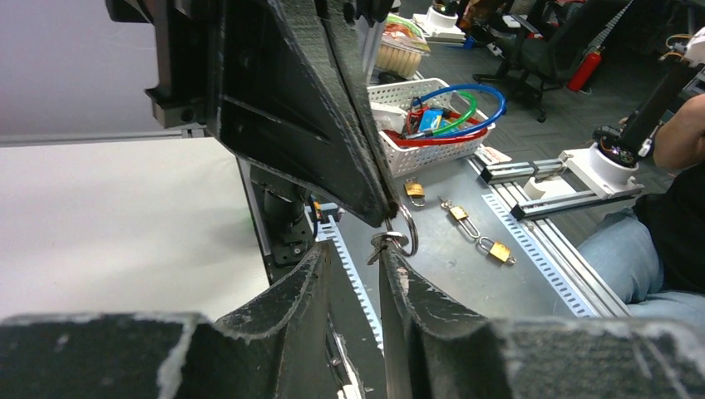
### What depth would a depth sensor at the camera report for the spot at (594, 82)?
It's 392 centimeters away.

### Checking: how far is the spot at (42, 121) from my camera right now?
64 centimeters or so.

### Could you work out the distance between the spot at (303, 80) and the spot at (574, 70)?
I get 338 centimeters.

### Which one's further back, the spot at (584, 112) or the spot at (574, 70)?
The spot at (584, 112) is the more distant one.

